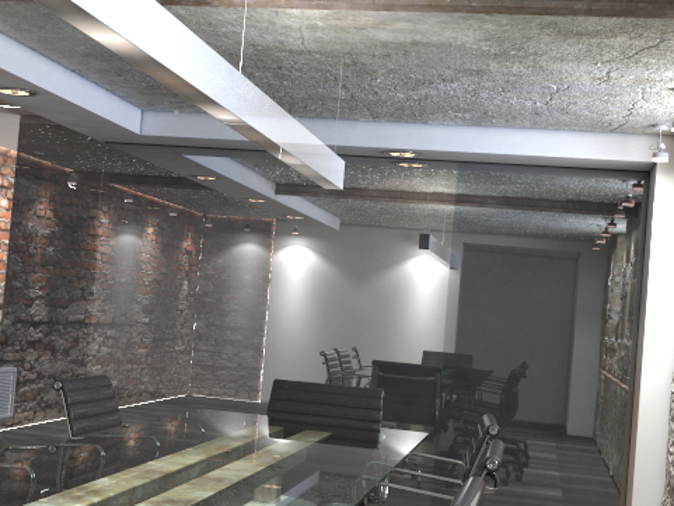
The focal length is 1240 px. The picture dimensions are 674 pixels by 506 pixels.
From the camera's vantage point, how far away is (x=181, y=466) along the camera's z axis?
3.23m

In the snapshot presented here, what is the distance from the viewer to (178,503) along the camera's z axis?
2.64m

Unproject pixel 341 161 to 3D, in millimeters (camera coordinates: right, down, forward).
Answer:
(14, -355, 4858)

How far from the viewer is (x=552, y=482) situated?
6.66m

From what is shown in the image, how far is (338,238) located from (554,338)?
4.19ft

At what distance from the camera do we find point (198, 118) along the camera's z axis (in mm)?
6681

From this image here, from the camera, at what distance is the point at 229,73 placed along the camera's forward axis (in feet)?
10.1

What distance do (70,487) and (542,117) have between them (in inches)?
151

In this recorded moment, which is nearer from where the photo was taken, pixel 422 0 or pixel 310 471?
pixel 310 471

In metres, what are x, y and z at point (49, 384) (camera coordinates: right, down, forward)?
(-1.68, 0.77, 7.16)

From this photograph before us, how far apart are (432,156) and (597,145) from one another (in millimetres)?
872

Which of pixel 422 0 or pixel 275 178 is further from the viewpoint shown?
pixel 275 178

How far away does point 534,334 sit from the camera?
6.71m

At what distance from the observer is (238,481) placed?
120 inches

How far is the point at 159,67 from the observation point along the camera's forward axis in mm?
2600

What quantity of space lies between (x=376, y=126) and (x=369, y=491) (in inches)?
143

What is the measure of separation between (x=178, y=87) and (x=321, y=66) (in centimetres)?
238

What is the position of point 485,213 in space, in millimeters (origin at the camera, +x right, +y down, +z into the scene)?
(795, -211, 6794)

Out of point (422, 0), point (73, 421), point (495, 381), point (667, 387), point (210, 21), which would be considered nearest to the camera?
point (422, 0)

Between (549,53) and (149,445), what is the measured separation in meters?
2.11

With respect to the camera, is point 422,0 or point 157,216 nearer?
point 422,0

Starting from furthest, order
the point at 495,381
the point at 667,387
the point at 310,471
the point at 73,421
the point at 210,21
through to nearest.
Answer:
the point at 495,381 > the point at 667,387 > the point at 210,21 > the point at 73,421 > the point at 310,471

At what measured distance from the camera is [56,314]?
282 inches
